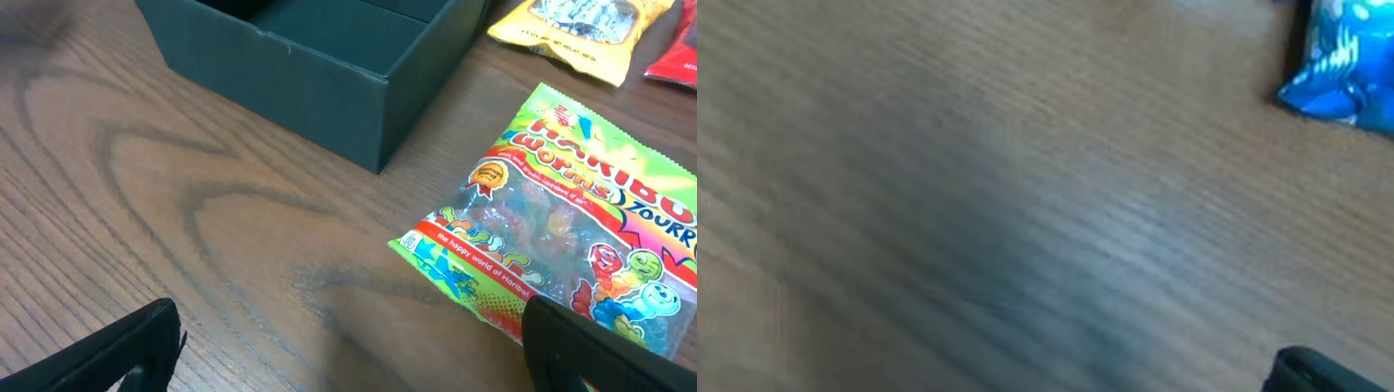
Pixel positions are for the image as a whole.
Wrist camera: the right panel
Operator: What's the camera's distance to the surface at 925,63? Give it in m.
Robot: around 0.236m
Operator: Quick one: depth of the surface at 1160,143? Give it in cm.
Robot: around 25.3cm
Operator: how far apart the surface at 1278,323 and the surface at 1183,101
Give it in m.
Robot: around 0.068m
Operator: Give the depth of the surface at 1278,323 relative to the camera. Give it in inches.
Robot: around 9.5in
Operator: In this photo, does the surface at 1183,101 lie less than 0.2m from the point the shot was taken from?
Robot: no
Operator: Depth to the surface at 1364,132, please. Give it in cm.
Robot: around 28.4cm
